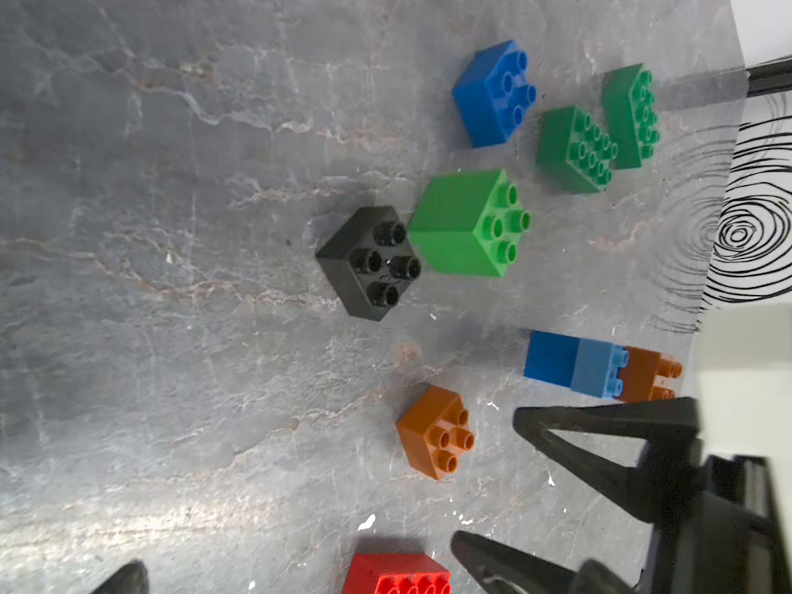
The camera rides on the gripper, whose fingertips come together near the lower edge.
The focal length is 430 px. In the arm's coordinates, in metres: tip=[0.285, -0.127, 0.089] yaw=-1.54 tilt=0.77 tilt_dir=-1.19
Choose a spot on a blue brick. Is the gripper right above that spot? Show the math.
Blue brick: pixel (496, 95)
Spot straight below the gripper: (201, 447)
Offset right in the image ≈ 0.144 m
Offset up in the image ≈ 0.128 m
Image right, in the arm's axes = (cos(yaw), sin(yaw)) = (cos(-1.54), sin(-1.54)) = (0.031, -1.000)
Image up, in the arm's axes = (-sin(yaw), cos(yaw)) = (1.000, 0.031)
Move = offset right × image right + offset up × image up = 0.144 × (0.031, -1.000) + 0.128 × (1.000, 0.031) = (0.132, -0.140) m
Goal = tip + move = (0.285, -0.127) + (0.132, -0.140) = (0.417, -0.267) m
Length of the move = √(0.132² + (-0.140)²) = 0.192 m
Lined up (within 0.02 m)? 0.192 ≥ 0.02, so no
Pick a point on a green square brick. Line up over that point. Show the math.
Green square brick: pixel (470, 221)
Spot straight below the gripper: (201, 447)
Offset right in the image ≈ 0.105 m
Offset up in the image ≈ 0.073 m
Image right, in the arm's axes = (cos(yaw), sin(yaw)) = (cos(-1.54), sin(-1.54)) = (0.031, -1.000)
Image up, in the arm's axes = (-sin(yaw), cos(yaw)) = (1.000, 0.031)
Move = offset right × image right + offset up × image up = 0.105 × (0.031, -1.000) + 0.073 × (1.000, 0.031) = (0.076, -0.103) m
Goal = tip + move = (0.285, -0.127) + (0.076, -0.103) = (0.361, -0.230) m
Length of the move = √(0.076² + (-0.103)²) = 0.128 m
Lined up before moving (within 0.02 m)? 0.128 ≥ 0.02, so no
